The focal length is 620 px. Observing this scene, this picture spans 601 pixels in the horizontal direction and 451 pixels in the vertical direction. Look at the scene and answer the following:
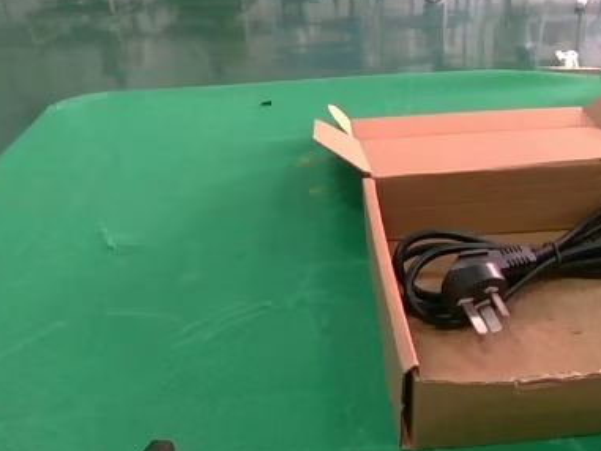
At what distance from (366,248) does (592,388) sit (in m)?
0.20

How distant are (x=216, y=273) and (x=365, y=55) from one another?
2593 millimetres

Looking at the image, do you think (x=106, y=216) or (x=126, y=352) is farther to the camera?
(x=106, y=216)

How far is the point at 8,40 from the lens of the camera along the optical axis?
3576 millimetres

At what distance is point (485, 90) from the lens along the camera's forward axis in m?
0.69

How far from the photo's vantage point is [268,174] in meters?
0.56

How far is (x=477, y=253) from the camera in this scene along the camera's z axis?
1.198ft

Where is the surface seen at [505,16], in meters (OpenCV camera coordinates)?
(1.112, -1.135, 3.217)

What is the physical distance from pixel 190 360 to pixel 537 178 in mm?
258

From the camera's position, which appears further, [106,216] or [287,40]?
[287,40]

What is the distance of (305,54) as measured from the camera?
2.96 meters

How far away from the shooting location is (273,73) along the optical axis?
9.153 feet

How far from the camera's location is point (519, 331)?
355mm

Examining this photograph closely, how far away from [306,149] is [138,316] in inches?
9.97

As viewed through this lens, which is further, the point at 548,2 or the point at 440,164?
the point at 548,2

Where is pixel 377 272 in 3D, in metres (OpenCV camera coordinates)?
(0.043, 0.026, 0.344)

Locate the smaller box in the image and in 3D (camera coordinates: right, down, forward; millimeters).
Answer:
(565, 399), at (119, 78, 272)

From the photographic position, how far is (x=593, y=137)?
491 mm
